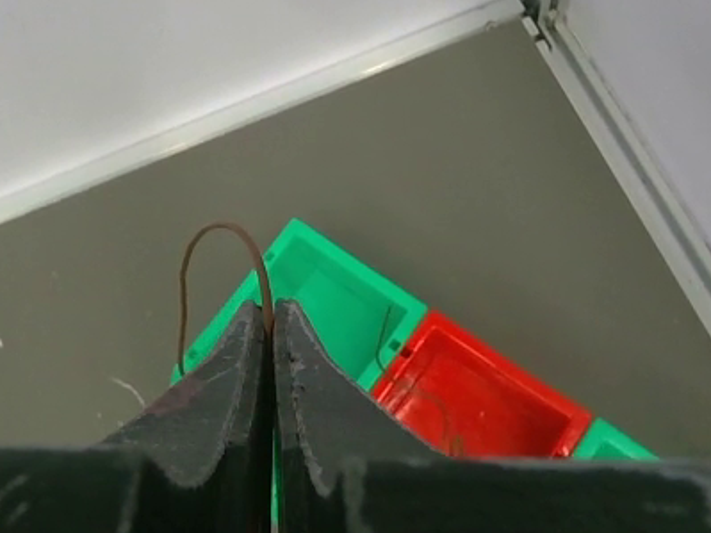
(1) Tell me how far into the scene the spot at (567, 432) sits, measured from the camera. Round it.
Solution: The camera is separated from the spot at (567, 432) by 18 in.
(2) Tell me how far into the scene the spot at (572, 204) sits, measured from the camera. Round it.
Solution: The camera is separated from the spot at (572, 204) by 23 in.
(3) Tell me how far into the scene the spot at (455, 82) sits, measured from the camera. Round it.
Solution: The camera is separated from the spot at (455, 82) by 25 in.
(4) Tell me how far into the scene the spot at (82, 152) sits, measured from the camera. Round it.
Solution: The camera is separated from the spot at (82, 152) by 25 in.
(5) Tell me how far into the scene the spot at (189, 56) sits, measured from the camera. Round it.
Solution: The camera is separated from the spot at (189, 56) by 23 in.
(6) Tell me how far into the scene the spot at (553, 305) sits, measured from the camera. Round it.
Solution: The camera is separated from the spot at (553, 305) by 22 in.
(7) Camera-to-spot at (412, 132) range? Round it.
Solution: Seen from the camera, the spot at (412, 132) lies at a depth of 24 in.
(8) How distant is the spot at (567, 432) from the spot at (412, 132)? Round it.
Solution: The 3D distance between the spot at (412, 132) and the spot at (567, 432) comes to 11 in.
